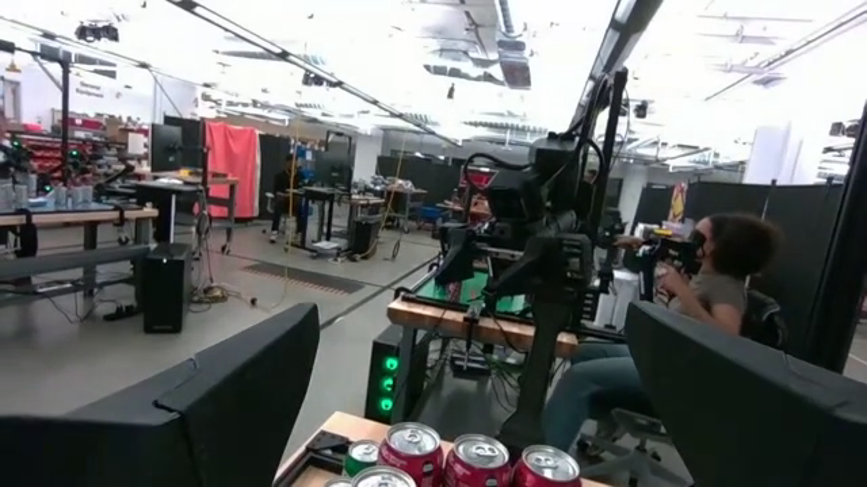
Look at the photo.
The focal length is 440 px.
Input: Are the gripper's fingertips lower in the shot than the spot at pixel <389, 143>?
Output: Yes.
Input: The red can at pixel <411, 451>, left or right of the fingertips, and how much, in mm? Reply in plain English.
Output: The lateral shift required before the jaws line up with the red can at pixel <411, 451> is 35mm left.
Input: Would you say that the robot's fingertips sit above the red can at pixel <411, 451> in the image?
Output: Yes.
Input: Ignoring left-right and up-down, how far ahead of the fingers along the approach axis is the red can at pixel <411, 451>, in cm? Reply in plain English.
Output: Depth-wise, along the approach, the red can at pixel <411, 451> lies in front of the fingers by 22.5cm.
